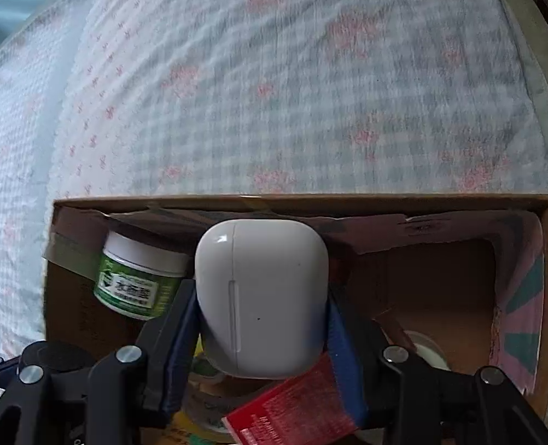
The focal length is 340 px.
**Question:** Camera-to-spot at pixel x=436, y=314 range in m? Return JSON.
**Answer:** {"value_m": 0.197}

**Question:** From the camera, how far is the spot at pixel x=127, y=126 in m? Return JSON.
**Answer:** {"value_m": 0.332}

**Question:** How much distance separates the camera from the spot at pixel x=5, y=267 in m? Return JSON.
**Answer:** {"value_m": 0.406}

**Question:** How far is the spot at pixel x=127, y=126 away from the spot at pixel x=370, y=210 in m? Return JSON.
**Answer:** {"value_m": 0.295}

